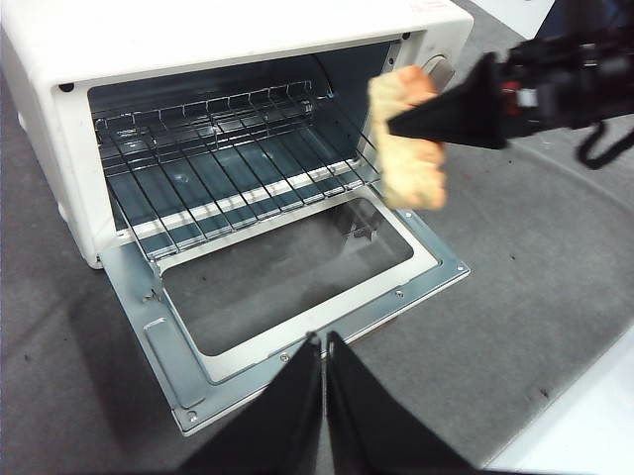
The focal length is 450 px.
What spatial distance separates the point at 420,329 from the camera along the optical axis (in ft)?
1.407

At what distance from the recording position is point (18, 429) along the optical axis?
12.10 inches

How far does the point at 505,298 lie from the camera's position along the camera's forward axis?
47.5 centimetres

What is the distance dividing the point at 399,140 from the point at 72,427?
0.314m

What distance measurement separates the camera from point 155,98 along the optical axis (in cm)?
46.7

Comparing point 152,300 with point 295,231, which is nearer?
point 152,300

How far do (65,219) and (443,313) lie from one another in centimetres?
35.3

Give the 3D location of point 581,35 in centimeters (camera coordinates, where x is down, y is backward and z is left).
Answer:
(-12.1, -26.9, -15.3)

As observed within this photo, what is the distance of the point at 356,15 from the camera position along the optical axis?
342mm

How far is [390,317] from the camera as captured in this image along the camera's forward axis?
0.380 m

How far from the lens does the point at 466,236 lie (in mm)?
521

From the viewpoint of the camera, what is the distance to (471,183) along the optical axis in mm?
584

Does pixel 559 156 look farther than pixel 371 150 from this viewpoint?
Yes

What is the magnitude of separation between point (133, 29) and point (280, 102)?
0.902ft

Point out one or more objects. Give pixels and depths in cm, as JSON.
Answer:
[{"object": "bread", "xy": [408, 149], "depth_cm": 34.2}]

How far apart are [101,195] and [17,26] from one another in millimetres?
111

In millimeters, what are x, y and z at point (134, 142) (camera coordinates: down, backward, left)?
(-97, -455, 192)

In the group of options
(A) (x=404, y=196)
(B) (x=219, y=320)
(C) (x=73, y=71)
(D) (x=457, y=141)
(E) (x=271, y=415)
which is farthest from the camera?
(B) (x=219, y=320)
